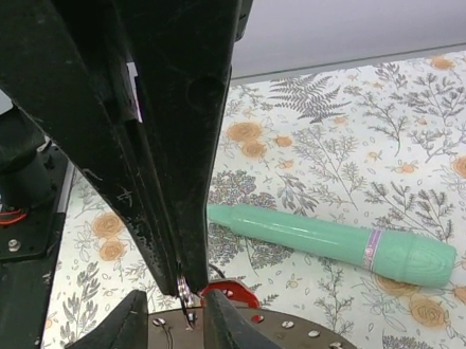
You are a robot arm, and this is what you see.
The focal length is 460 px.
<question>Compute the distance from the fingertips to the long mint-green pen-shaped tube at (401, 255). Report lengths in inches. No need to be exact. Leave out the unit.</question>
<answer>12</answer>
